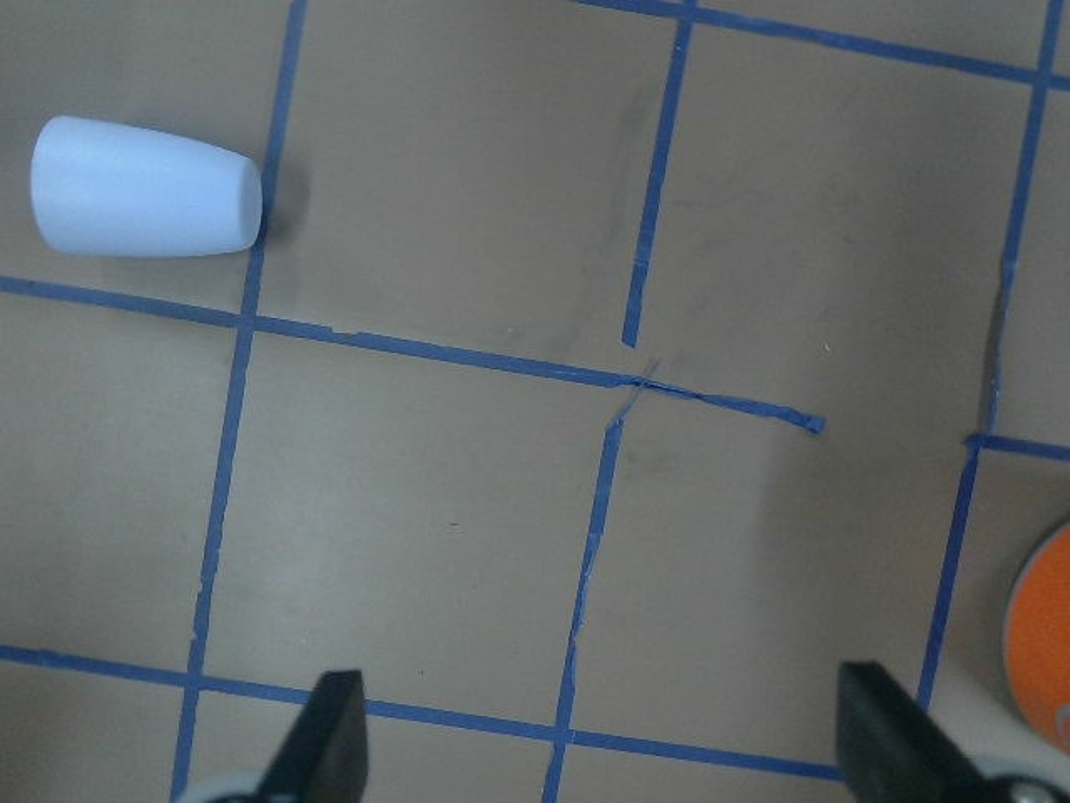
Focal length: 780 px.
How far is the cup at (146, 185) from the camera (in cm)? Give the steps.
Physical size ~ 7.1 cm
Edges: (137, 254), (155, 130)
Size in pixels = sqrt((155 - 137)**2 + (254 - 130)**2) = 125 px
Distance = focal length * physical size / size in pixels = 780 * 7.1 / 125 = 44.3 cm
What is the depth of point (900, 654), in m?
0.524
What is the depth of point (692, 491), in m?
0.514
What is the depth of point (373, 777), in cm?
51.9
